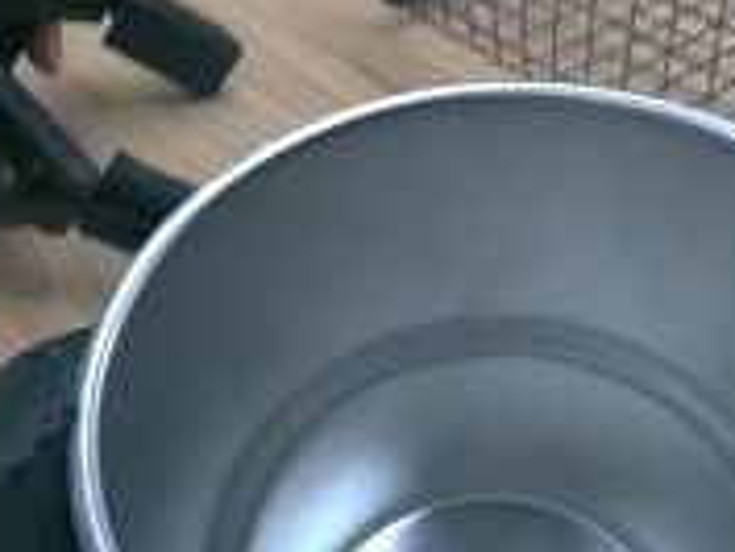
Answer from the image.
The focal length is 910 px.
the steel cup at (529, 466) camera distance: 12 cm
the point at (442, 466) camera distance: 12 cm
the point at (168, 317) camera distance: 9 cm
